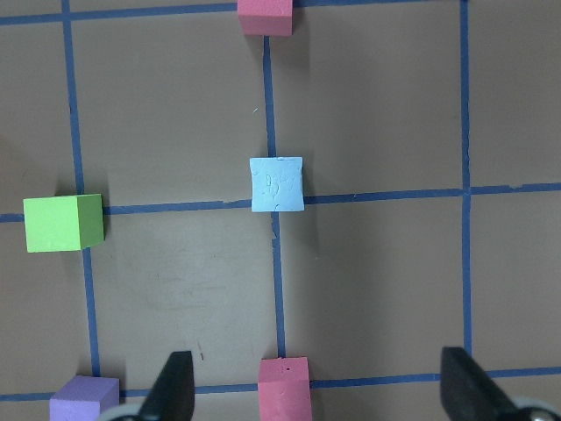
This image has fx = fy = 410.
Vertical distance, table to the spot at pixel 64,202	0.060 meters.
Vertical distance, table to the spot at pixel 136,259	0.000 meters.
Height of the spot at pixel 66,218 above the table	0.060 meters.
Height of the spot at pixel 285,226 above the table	0.000 meters.
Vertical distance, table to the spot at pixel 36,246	0.061 meters.
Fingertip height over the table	0.353 meters.
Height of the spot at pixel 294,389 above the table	0.059 meters.
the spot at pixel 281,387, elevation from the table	0.059 meters.
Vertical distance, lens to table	0.509 meters.
